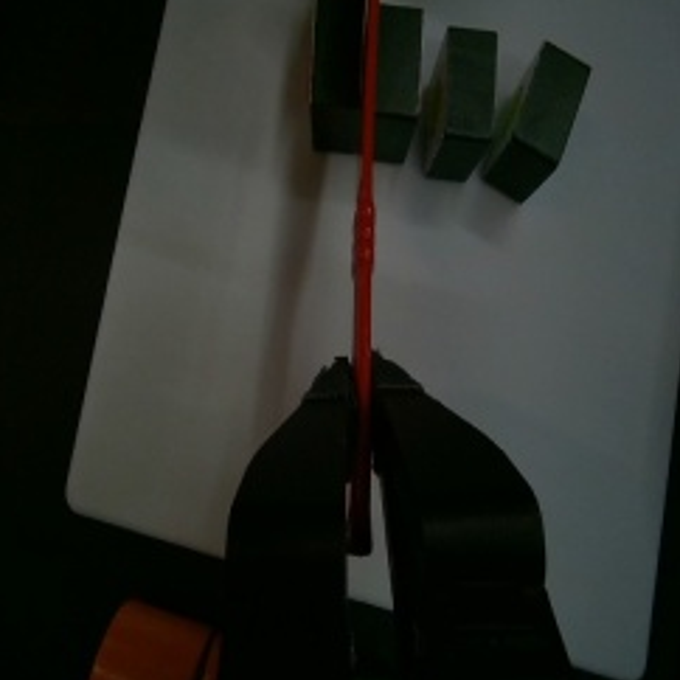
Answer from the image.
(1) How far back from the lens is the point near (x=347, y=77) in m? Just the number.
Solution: 0.168
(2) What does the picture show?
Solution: A black gripper holds a thin red stick over a white board with dark green blocks on it, in dim light.
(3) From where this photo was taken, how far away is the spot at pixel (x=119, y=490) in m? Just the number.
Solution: 0.186
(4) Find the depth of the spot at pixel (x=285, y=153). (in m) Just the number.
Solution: 0.204
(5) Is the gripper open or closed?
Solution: Closed on a thin red stick
